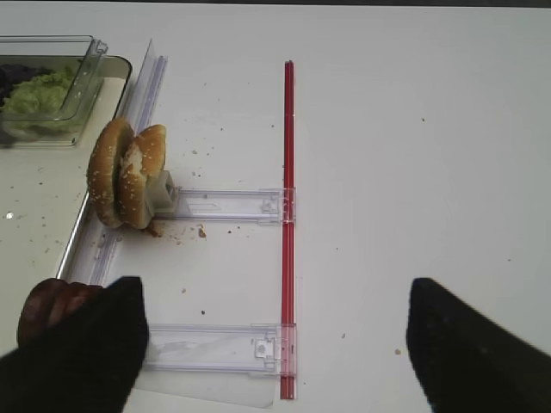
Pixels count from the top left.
distance from the point at (195, 194) to the meat patties @ (52, 305)?
0.171 meters
I'd like to know which is nearer the camera: the point at (348, 175) or the meat patties @ (52, 305).
the meat patties @ (52, 305)
Depth reading at the sesame bun halves @ (127, 176)?
0.331 meters
At what distance from the camera does the point at (195, 194) appear?
0.416 meters
what depth is the point at (99, 159) at
0.330 meters
Give an estimate of the distance between the point at (336, 35) and the sesame bun halves @ (127, 176).
0.379 meters
For this image, determine the depth of the point at (336, 35).
0.581 meters
